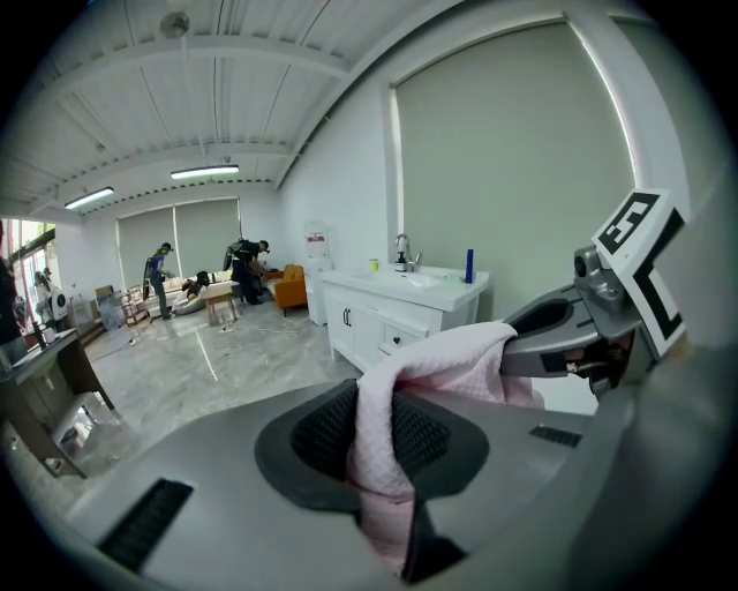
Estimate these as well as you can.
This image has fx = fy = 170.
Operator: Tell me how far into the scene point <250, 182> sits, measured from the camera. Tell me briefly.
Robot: Looks like 3.56 meters.
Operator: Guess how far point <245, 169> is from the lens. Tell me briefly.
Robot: It's roughly 2.85 meters from the lens.
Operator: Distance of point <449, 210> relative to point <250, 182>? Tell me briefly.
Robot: My estimate is 4.98 meters.
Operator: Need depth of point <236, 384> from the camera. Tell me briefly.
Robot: Roughly 1.17 meters.
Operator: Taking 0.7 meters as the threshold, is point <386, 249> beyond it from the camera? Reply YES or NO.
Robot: YES.
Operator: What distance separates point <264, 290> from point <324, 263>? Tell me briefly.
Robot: Approximately 2.63 meters.
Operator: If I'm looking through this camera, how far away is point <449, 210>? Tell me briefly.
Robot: 1.07 meters.
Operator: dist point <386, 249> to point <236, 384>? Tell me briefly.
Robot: ~1.71 meters
